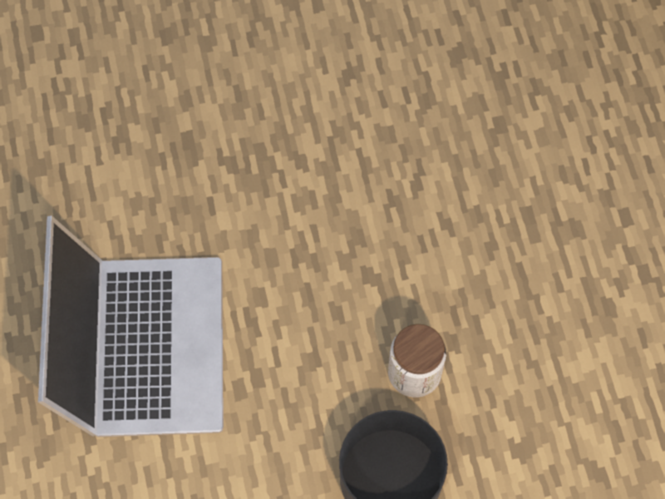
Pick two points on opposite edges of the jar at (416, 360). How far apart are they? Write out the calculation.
Real span ≈ 8.6 cm
Edge pixels: (390, 356), (443, 365)
Span in pixels = sqrt((443 - 390)^2 + (365 - 356)^2) = 54 px
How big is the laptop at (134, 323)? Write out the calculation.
Real span ≈ 31.0 cm
Edge pixels: (129, 435), (137, 260)
Span in pixels = sqrt((137 - 129)^2 + (435 - 260)^2) = 175 px
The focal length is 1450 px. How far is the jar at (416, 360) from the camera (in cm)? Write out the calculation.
Depth = focal length * real span / span in pixels = 1450 * 8.6 / 54 = 230.9 cm
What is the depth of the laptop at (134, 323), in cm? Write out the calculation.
Depth = focal length * real span / span in pixels = 1450 * 31.0 / 175 = 256.9 cm
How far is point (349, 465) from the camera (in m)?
2.345
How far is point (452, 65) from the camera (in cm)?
266.0
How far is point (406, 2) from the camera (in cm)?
271.6
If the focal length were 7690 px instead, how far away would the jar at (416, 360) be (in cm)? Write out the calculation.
Depth = focal length * real span / span in pixels = 7690 * 8.6 / 54 = 1224.7 cm
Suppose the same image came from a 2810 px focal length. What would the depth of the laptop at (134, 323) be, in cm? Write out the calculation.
Depth = focal length * real span / span in pixels = 2810 * 31.0 / 175 = 497.8 cm
